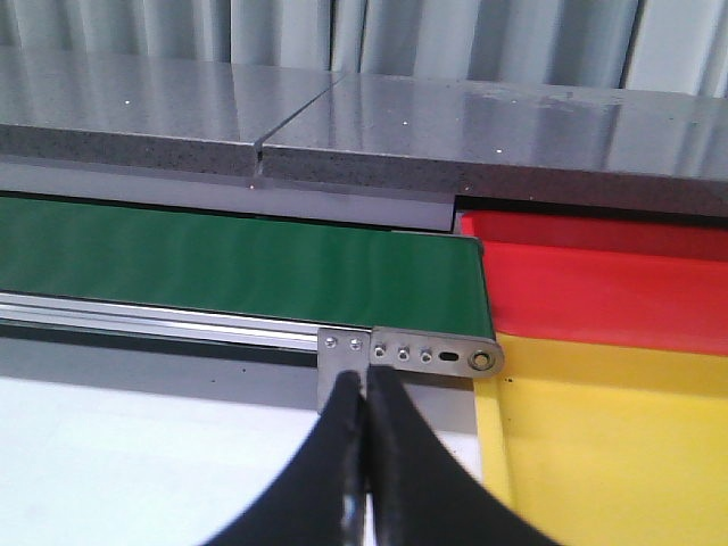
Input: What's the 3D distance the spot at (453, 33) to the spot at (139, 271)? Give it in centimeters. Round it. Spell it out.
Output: Ninety-six centimetres
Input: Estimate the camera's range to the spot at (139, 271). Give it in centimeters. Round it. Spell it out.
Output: Forty centimetres
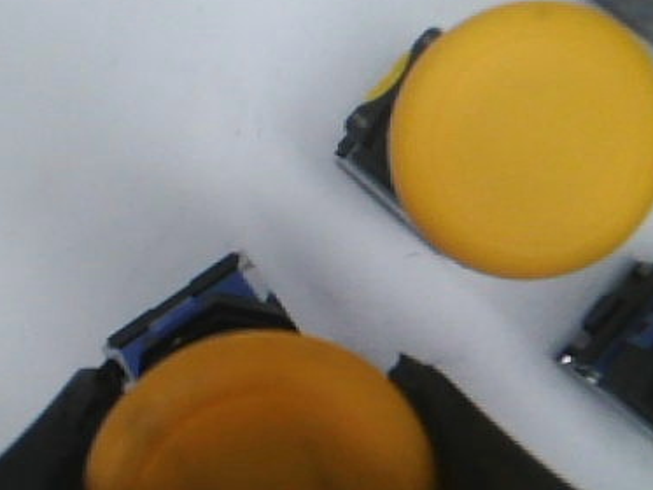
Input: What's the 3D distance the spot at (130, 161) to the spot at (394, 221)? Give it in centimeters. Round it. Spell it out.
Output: Six centimetres
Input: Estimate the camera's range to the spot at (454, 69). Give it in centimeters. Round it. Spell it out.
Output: Twelve centimetres
